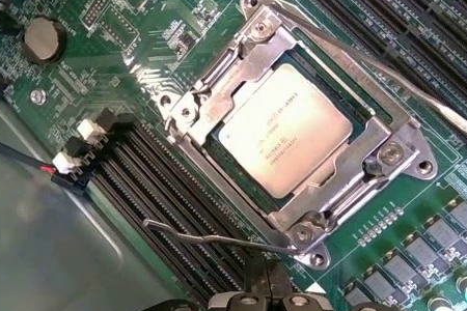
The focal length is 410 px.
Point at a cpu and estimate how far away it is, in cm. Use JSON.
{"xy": [285, 134], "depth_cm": 16.1}
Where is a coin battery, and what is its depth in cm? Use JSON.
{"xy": [45, 39], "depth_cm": 19.2}
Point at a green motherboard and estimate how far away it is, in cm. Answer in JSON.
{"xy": [161, 23], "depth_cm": 17.9}
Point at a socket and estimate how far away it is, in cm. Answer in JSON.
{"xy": [397, 161], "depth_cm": 15.2}
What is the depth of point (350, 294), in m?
0.167
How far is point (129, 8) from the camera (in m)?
0.183
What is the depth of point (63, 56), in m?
0.196
